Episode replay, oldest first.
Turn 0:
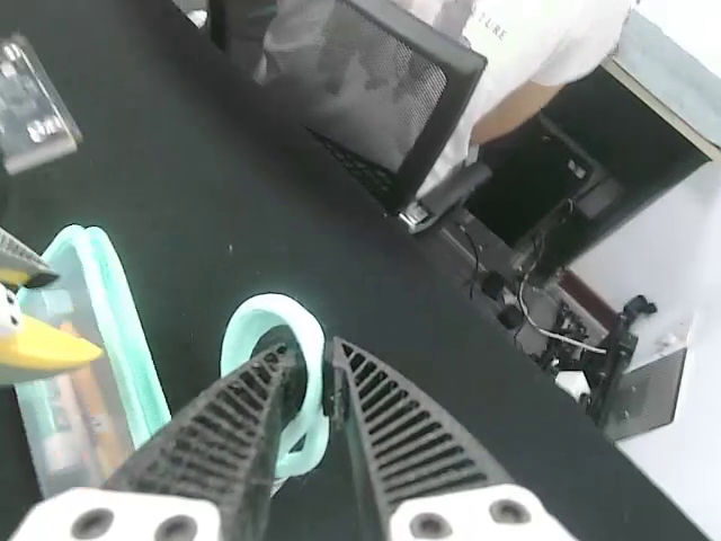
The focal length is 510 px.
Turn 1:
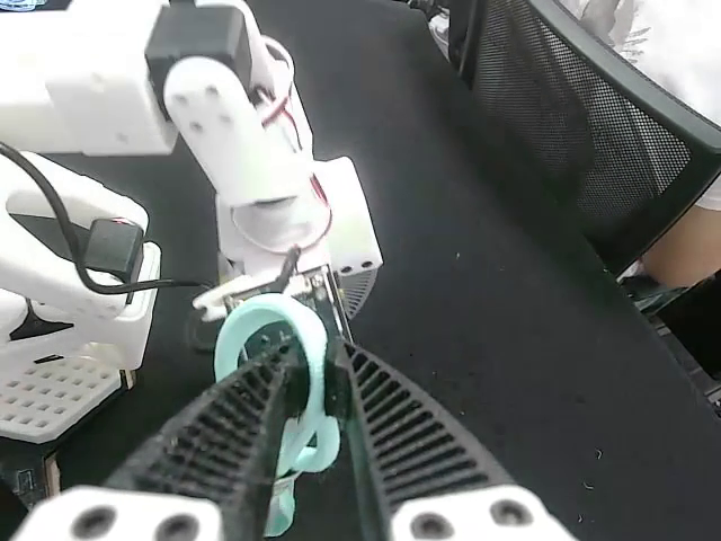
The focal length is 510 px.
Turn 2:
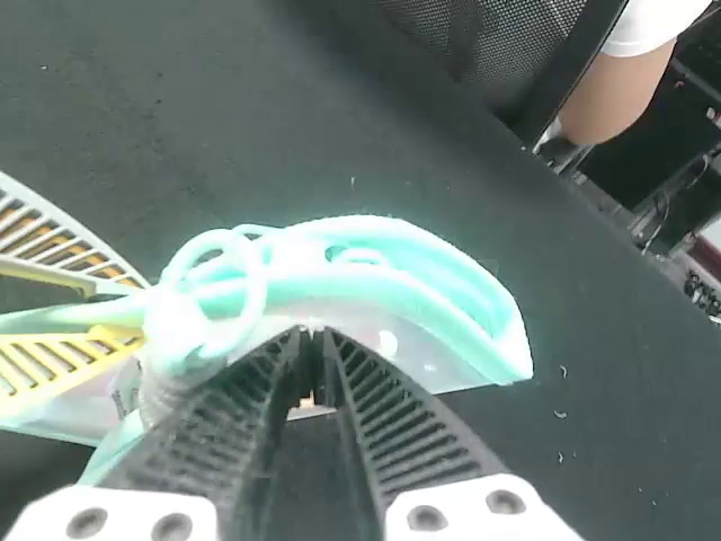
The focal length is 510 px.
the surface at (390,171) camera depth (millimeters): 413
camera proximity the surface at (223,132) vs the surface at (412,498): surface at (412,498)
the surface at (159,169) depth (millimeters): 355
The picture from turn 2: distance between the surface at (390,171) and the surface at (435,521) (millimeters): 356
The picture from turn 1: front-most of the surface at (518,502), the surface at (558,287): surface at (518,502)
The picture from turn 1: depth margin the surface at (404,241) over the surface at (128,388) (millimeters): 133
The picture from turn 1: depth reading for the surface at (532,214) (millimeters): 564
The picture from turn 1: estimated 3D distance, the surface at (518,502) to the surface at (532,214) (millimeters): 525
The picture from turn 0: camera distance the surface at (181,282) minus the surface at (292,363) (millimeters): 298
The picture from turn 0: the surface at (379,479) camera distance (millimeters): 86
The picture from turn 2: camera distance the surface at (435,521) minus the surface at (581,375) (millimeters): -285
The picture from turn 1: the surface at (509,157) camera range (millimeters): 613
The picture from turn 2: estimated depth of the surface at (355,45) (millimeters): 487
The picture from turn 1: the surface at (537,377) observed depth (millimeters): 442
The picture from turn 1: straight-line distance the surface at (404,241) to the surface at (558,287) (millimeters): 164
